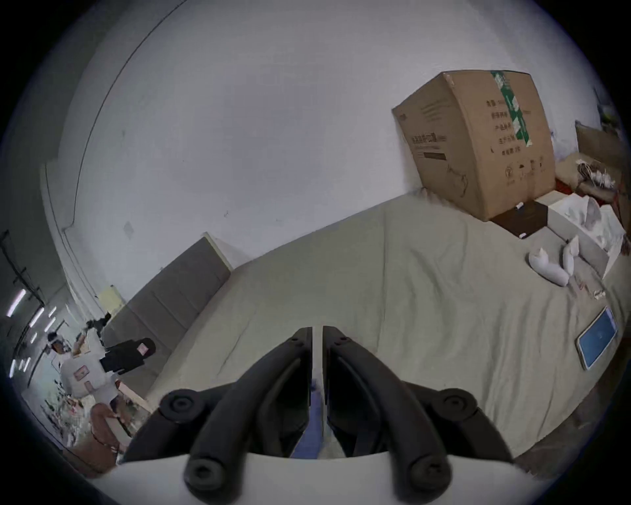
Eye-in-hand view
### Ranking the spot at pixel (224, 369) and the spot at pixel (479, 264) by distance from the camera, which comes out farther?
spot at pixel (224, 369)

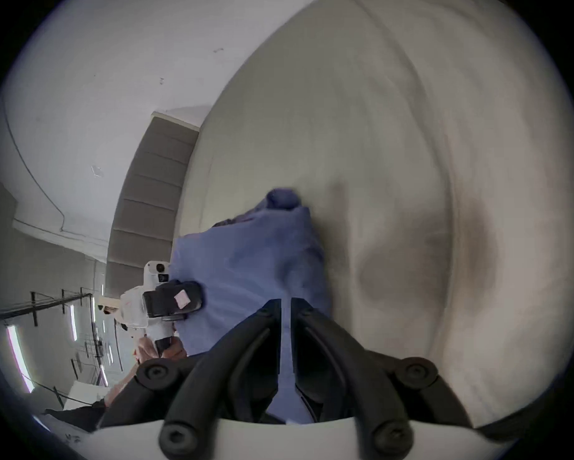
### Ranking the spot at pixel (182, 233) and the spot at pixel (240, 344) by distance from the camera, which comes out farther?
spot at pixel (182, 233)

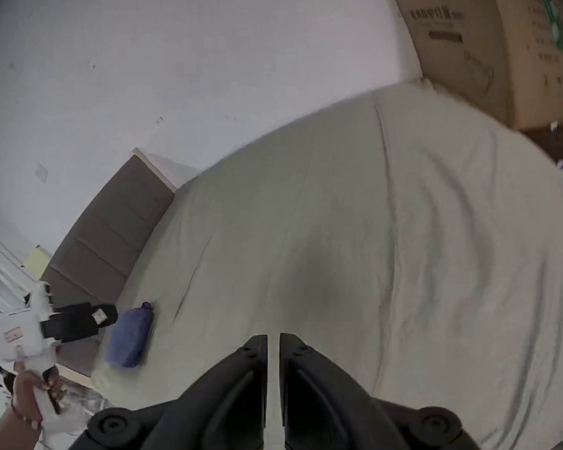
### Ranking the spot at pixel (131, 158) and the spot at pixel (333, 336) by distance from the camera, which comes out farther?
spot at pixel (131, 158)

